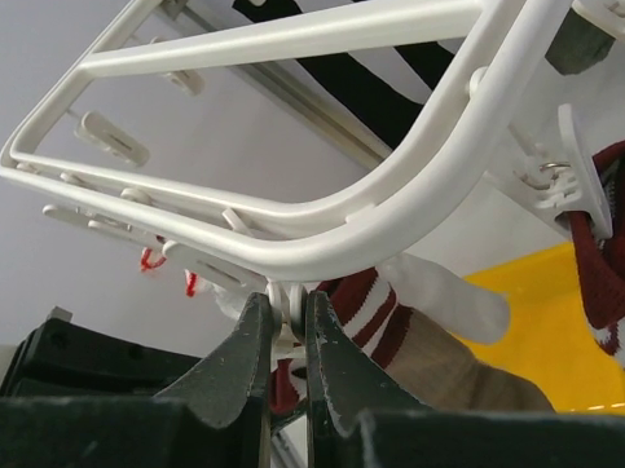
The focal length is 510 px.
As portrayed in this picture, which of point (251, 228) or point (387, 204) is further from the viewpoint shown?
point (251, 228)

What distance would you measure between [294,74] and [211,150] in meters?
0.15

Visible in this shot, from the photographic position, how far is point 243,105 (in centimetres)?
67.2

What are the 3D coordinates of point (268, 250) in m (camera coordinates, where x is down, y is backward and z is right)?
(0.004, -0.128, -0.011)

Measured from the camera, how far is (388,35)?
0.17 meters

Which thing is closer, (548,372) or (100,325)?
(548,372)

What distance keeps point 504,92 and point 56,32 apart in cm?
59.7

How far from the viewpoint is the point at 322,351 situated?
0.10 metres

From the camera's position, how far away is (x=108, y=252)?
2.143 ft

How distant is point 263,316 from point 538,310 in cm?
46.8

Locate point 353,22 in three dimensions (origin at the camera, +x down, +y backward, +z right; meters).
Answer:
(-0.076, -0.181, 0.015)

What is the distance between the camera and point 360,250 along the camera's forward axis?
11.7cm

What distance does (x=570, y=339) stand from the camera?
0.47m

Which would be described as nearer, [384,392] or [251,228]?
[384,392]

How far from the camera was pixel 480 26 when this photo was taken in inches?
5.04

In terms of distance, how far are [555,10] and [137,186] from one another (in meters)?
0.15

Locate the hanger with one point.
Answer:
[410,16]

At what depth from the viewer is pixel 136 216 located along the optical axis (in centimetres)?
17.9
